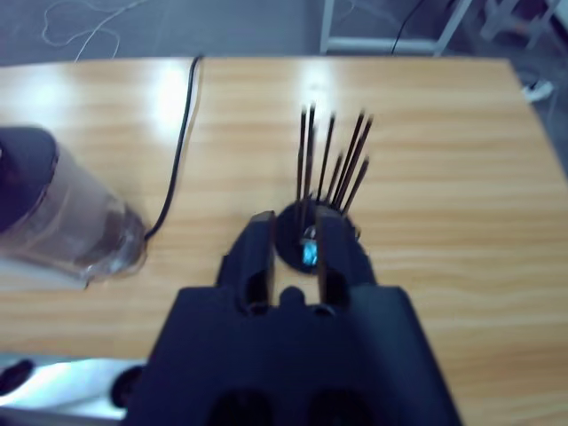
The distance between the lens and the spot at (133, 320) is 0.310m.
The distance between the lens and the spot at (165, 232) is 0.353m.
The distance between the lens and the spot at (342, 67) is 0.480m.
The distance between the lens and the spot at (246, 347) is 0.055m.
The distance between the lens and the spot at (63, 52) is 1.581m.
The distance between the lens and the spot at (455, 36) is 1.712m.
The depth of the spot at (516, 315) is 0.320m.
